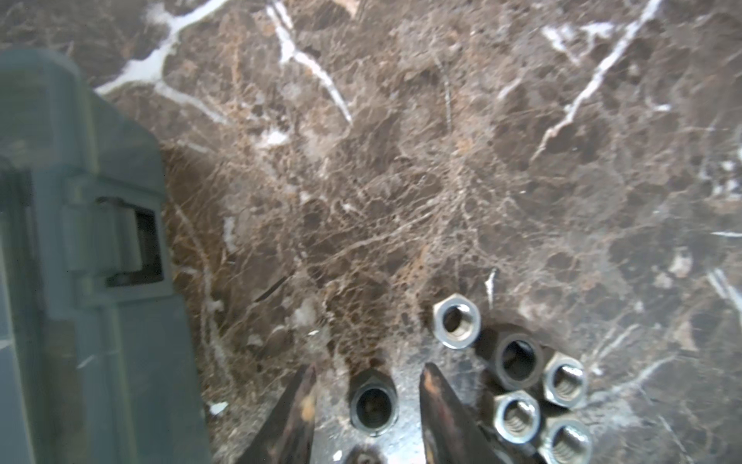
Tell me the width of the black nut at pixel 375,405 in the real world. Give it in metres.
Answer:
0.020
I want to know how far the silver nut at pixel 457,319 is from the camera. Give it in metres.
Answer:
0.126
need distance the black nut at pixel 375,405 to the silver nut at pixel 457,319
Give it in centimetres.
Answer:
5.2
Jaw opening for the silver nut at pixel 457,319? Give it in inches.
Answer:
0.9
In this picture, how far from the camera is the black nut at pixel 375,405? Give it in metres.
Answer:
0.115
